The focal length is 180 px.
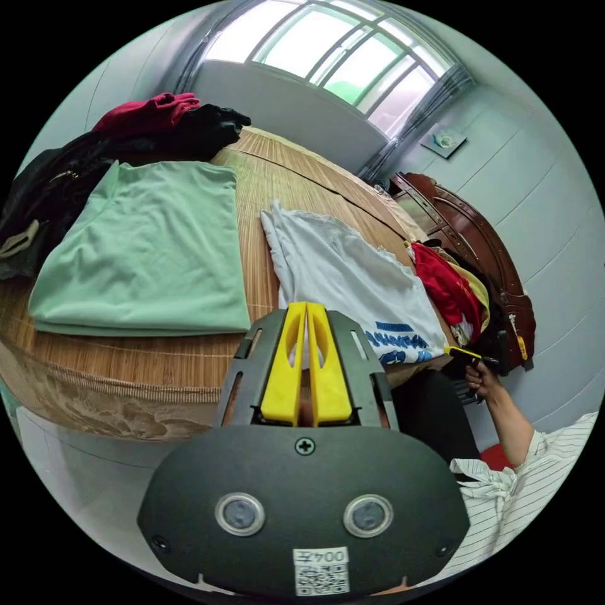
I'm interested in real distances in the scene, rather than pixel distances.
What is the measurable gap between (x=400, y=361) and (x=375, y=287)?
21.9 centimetres

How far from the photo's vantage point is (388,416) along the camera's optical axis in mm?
59

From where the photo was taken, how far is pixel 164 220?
24.0cm

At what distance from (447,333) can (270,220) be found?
0.905 m

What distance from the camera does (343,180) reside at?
1151 millimetres

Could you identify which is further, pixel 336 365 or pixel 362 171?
pixel 362 171

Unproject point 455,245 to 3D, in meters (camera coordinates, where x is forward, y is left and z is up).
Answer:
(1.303, -1.490, 0.616)

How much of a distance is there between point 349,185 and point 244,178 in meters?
1.026

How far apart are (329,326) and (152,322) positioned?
203 millimetres

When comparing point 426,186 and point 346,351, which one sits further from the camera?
point 426,186

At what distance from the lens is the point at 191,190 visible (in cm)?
30.9

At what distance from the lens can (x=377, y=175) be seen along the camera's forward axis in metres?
2.172

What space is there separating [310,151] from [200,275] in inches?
70.02

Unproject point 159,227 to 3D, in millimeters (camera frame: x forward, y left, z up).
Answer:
(230, 252, 140)

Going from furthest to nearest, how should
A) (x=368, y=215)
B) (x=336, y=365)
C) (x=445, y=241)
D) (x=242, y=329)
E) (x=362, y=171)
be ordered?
(x=362, y=171) → (x=445, y=241) → (x=368, y=215) → (x=242, y=329) → (x=336, y=365)

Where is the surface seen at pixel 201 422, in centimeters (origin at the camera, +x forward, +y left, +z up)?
(18.6, 13.7, -15.3)

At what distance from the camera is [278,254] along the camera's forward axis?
1.019 ft

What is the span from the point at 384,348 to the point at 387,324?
9.0cm

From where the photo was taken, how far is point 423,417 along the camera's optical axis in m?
0.380

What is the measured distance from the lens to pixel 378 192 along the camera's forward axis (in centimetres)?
175.3

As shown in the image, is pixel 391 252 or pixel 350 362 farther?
pixel 391 252

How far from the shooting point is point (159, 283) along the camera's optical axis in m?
0.198

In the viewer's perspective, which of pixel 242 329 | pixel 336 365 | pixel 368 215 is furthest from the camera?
pixel 368 215
